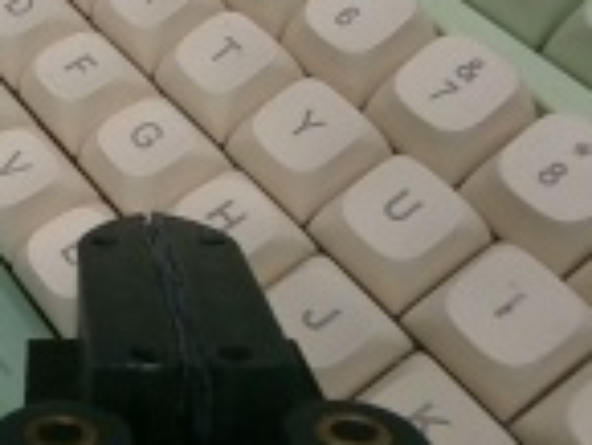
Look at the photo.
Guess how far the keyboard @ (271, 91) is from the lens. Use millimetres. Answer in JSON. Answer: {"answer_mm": 140}
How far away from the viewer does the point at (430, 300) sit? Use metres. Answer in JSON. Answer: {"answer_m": 0.124}
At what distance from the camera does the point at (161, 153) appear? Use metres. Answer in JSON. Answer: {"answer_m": 0.133}
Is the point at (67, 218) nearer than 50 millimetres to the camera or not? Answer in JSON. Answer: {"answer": false}
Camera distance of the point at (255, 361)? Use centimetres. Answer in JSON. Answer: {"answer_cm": 7.3}
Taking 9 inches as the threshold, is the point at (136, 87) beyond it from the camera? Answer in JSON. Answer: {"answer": false}
